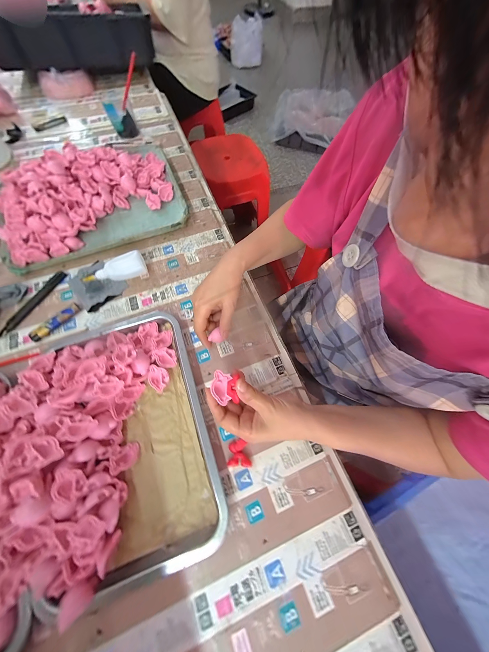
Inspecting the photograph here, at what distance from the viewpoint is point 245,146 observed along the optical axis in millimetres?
843

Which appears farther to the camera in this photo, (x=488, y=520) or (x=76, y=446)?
(x=488, y=520)

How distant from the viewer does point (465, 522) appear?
475 mm

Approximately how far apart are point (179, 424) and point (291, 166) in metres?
1.90

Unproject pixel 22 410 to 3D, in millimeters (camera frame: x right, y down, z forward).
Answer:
(-272, 104, 253)

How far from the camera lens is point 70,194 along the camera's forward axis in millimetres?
381

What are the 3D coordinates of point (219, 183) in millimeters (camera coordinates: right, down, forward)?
(-97, -548, 793)

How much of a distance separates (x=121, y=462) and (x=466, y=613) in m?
0.76

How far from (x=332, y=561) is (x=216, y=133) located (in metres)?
1.71

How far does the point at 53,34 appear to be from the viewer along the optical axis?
504 mm

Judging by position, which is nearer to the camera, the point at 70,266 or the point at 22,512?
the point at 22,512

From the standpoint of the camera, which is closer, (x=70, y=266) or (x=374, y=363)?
(x=374, y=363)

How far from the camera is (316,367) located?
1.384 feet

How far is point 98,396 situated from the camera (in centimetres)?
27.3

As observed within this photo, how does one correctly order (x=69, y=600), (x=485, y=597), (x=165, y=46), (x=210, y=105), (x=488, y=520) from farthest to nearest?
1. (x=210, y=105)
2. (x=165, y=46)
3. (x=488, y=520)
4. (x=485, y=597)
5. (x=69, y=600)

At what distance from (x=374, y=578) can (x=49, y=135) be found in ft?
3.33

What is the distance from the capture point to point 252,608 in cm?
22.2

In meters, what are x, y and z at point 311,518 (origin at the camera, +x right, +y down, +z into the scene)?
(0.082, 0.237, 0.254)

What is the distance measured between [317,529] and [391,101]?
434 millimetres

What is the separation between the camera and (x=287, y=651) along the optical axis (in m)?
0.21

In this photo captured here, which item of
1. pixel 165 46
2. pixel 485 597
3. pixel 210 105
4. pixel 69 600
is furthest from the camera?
pixel 210 105

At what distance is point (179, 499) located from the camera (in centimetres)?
25.8

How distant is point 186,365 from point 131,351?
0.08 meters
